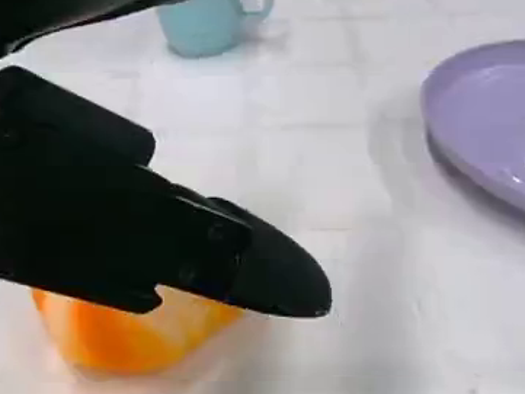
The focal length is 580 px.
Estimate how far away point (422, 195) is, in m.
0.325
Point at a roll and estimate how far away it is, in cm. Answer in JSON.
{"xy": [130, 330], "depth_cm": 22.2}
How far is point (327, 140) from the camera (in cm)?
37.7
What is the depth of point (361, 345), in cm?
24.7
